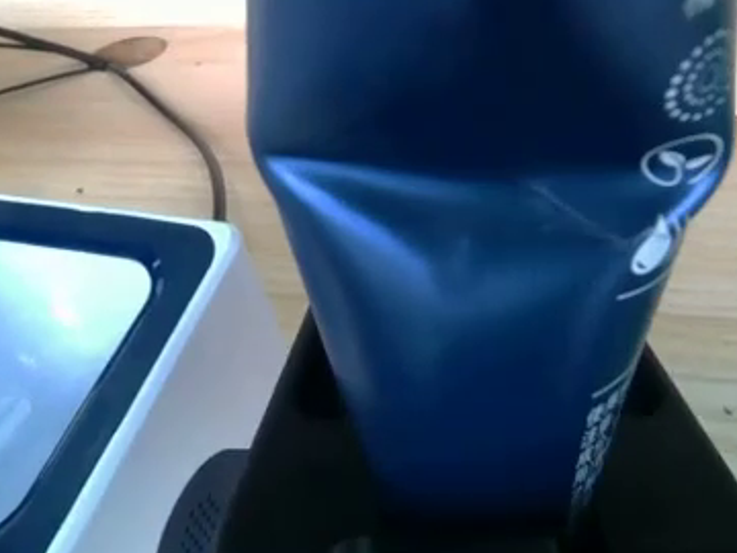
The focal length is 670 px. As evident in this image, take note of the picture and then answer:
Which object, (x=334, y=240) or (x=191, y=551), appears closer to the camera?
(x=334, y=240)

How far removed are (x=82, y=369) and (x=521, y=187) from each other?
0.114m

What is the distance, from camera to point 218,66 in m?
0.373

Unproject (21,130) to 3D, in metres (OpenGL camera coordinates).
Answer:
(-0.180, 0.076, -0.355)

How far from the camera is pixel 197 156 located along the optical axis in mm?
314

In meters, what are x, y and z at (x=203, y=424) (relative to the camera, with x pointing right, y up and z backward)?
(-0.036, -0.033, -0.153)

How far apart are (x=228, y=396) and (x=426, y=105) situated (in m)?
0.127

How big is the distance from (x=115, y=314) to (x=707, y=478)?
0.118 meters

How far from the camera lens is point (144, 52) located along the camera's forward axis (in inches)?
15.72

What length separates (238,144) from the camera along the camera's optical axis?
0.316 m

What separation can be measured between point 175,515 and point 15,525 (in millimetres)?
36

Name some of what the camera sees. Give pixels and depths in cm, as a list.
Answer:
- tube [492, 183]: 5.0 cm

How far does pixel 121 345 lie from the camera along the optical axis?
0.141 meters

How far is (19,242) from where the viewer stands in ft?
0.556

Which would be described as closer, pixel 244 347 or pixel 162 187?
pixel 244 347

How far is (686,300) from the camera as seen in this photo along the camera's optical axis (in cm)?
20.8

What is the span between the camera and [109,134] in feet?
1.109

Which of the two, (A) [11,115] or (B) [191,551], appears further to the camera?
(A) [11,115]
